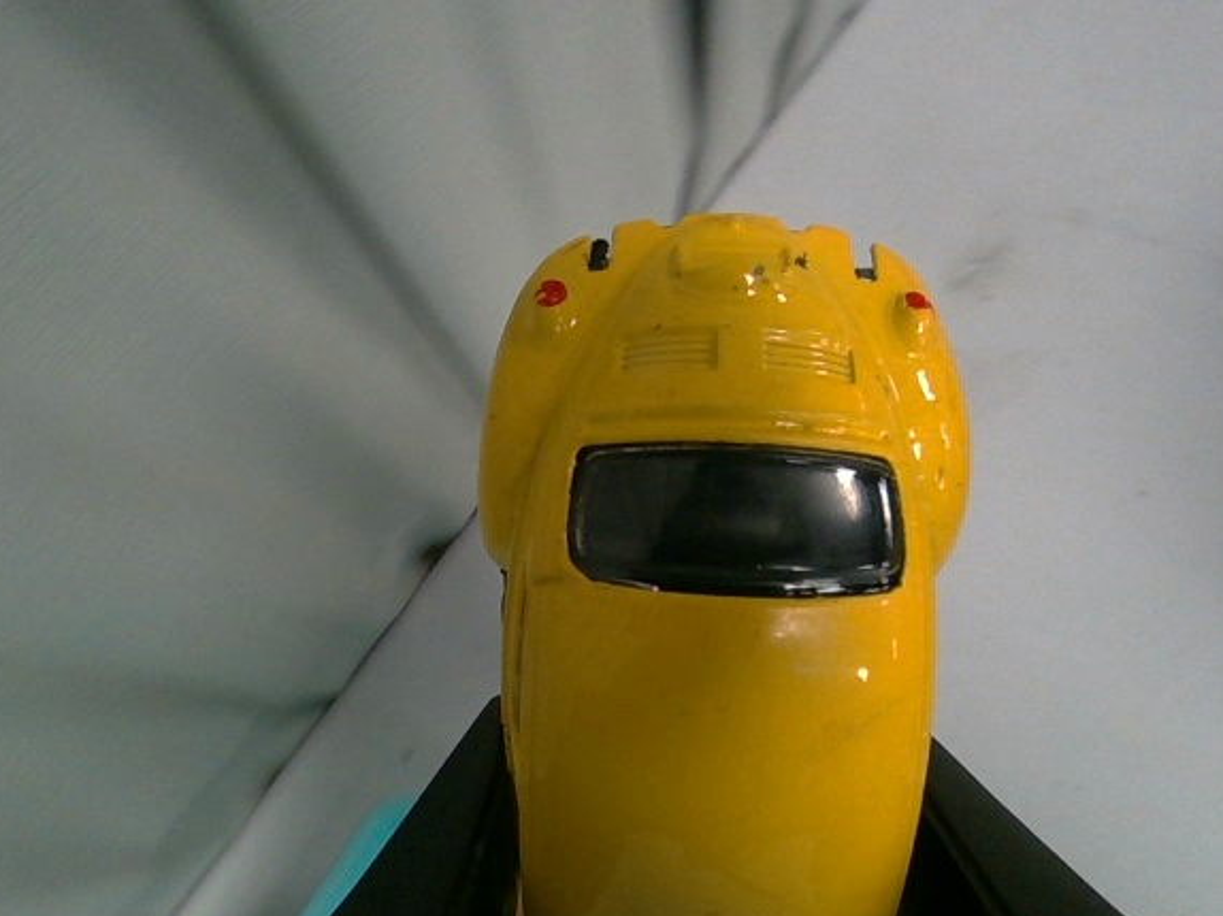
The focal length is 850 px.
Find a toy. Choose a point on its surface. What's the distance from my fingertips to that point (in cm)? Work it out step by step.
Where the fingertips would meet: at (672, 702), depth ~ 10.2 cm
Toy: at (723, 452), depth ~ 6.9 cm
Ahead = object depth - fingertip depth = 6.9 - 10.2 = -3.3 cm
Right of the fingertips ~ 0.1 cm
Down from the fingertips ~ -2.7 cm
Straight-line distance = sqrt(ahead**2 + right**2 + down**2) = sqrt((-3.3)**2 + 0.1**2 + (-2.7)**2) = 4.3 cm
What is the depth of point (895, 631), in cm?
6.9
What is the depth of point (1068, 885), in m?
0.07
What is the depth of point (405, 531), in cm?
33.5
